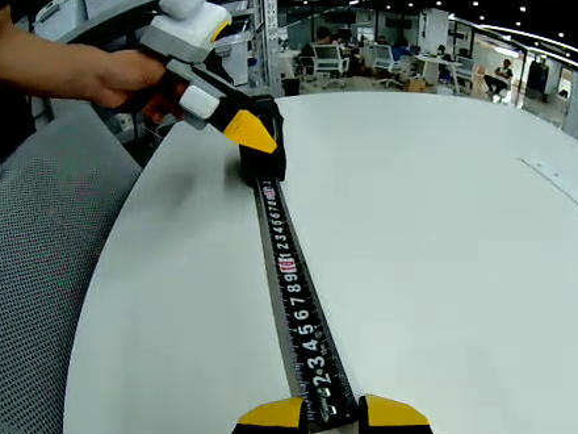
Depth reading at the spot at (555,351)?
A. 5.0 centimeters B. 10.2 centimeters C. 20.7 centimeters D. 2.4 centimeters
B
How far does the spot at (509,329) lie from the point of view of this shot?
A. 24.9 centimeters B. 12.5 centimeters
B
please estimate depth for the spot at (377,336)
A. 14.0 centimeters B. 4.0 centimeters C. 7.5 centimeters
A
does the spot at (305,332) exceed 23 centimeters in distance from the camera
A. No B. Yes
A
